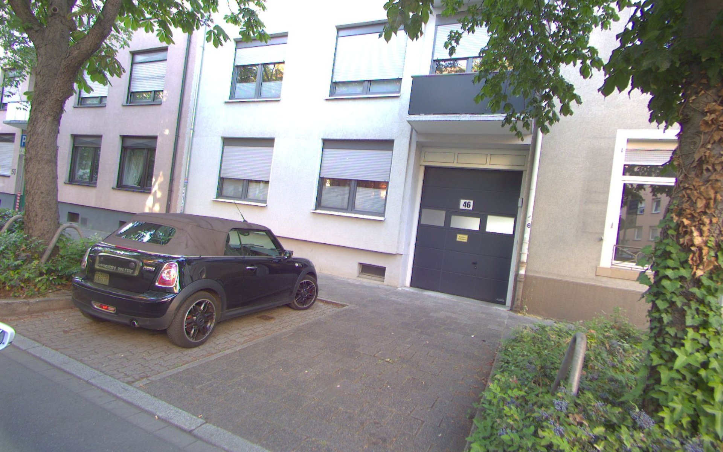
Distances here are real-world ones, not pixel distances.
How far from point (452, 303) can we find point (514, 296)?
1283 mm

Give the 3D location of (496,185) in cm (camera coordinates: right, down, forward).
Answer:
(318, -115, 883)

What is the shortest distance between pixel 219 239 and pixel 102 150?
42.6 feet

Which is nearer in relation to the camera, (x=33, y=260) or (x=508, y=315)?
(x=33, y=260)

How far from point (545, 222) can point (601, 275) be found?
142cm

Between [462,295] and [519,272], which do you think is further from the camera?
[462,295]

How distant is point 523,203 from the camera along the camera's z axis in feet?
26.6

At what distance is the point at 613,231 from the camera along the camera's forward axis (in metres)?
7.32

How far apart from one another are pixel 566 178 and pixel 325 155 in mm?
5833

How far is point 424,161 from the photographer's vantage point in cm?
944

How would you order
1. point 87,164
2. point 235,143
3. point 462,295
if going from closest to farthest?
point 462,295 → point 235,143 → point 87,164

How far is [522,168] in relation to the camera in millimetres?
8464

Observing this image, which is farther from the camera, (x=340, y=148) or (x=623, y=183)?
(x=340, y=148)

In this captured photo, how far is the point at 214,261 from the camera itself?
4.42 meters

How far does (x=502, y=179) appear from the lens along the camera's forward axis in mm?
8780

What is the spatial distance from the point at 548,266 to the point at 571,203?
4.33 ft

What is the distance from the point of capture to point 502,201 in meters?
8.77

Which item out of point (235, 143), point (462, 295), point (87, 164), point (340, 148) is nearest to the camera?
point (462, 295)

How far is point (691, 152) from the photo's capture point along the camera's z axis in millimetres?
2245

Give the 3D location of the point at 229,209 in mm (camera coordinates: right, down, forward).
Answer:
(-4078, -796, 11362)

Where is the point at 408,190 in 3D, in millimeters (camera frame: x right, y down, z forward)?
(1106, -1079, 9119)

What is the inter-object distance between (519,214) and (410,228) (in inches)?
101

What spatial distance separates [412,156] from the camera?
29.8 feet
